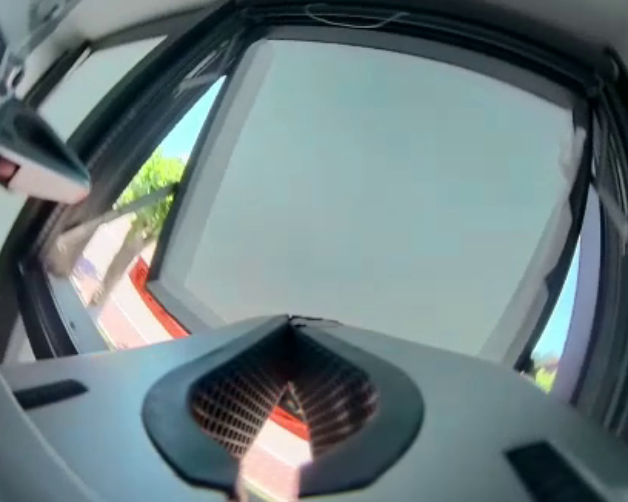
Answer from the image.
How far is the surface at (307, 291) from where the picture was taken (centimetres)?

Approx. 45.7cm.

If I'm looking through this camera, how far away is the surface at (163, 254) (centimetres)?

Approx. 55.1cm.

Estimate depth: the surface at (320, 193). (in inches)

Approx. 17.3in.

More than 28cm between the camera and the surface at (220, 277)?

Yes.

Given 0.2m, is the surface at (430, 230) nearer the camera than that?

No.

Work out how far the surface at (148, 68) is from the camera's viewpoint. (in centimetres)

Approx. 29.9cm.

